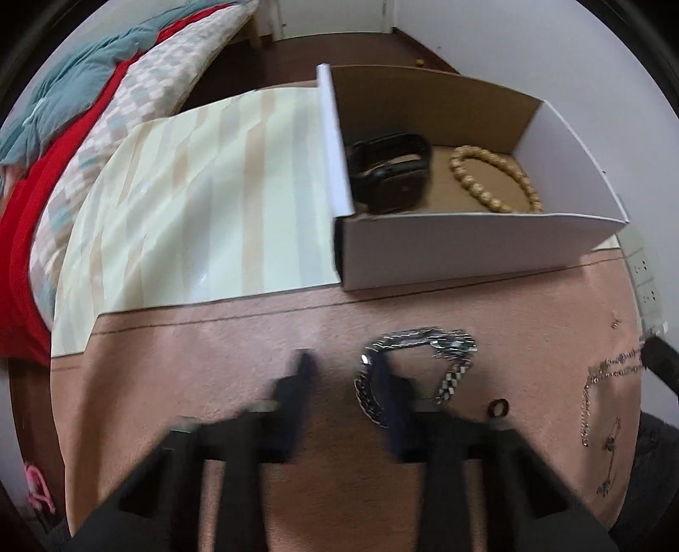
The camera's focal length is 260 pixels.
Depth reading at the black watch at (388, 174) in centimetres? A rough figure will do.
13
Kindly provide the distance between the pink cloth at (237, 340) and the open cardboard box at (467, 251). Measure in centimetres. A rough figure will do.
12
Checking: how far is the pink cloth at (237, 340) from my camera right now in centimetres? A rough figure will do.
13
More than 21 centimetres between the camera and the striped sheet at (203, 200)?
No.
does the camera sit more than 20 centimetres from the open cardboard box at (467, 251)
No.
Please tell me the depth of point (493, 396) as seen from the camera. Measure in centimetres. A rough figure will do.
12
